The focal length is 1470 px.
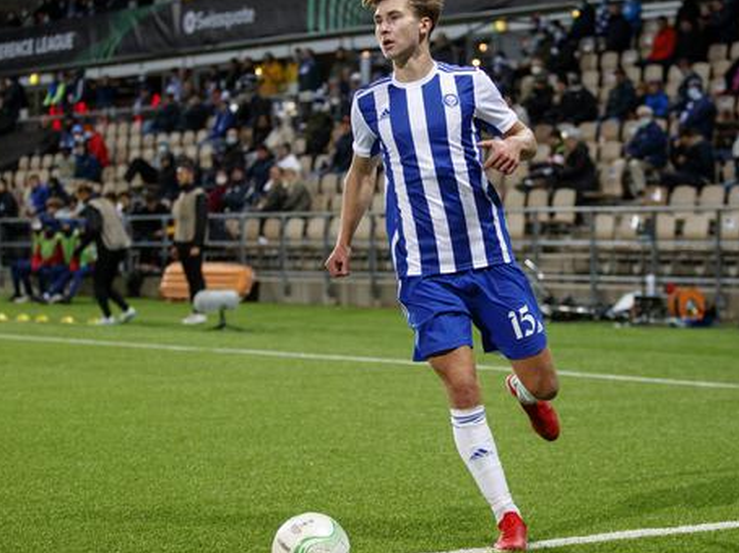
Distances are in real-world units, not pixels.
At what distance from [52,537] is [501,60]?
22867 millimetres

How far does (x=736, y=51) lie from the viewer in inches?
956

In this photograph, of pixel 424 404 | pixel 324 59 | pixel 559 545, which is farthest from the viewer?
pixel 324 59

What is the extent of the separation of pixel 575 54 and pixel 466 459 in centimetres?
2154

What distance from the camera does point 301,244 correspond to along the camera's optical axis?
25985mm

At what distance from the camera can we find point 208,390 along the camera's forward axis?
40.1 ft

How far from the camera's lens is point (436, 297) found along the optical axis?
6034 millimetres

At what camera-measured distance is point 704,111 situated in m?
22.3

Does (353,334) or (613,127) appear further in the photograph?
(613,127)

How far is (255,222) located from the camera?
2678cm

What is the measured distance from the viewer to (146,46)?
38.4 m

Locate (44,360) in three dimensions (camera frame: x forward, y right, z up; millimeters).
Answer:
(15140, -3317, -863)

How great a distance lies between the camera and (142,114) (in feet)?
123

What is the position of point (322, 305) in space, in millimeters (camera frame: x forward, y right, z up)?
(25365, -810, -503)

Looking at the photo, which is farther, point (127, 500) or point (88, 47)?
point (88, 47)

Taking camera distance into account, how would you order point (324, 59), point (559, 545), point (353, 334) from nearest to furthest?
1. point (559, 545)
2. point (353, 334)
3. point (324, 59)

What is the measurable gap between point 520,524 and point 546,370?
736 mm

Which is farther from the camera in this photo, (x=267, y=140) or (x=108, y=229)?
(x=267, y=140)

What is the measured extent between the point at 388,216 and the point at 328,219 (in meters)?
19.1

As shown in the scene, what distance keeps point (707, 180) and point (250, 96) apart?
13.5 metres

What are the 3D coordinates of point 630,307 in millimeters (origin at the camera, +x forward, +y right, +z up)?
(19917, 3556, -420)

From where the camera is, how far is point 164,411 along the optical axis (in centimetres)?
1074

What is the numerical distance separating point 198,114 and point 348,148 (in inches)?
296
